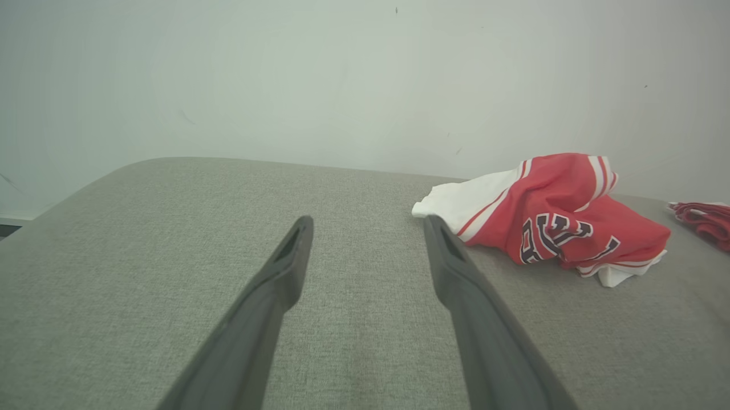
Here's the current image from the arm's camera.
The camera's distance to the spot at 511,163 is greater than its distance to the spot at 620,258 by 40 cm.
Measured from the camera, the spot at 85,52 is 48 cm away.
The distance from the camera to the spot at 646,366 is 20 cm.
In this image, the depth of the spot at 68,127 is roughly 54 cm.
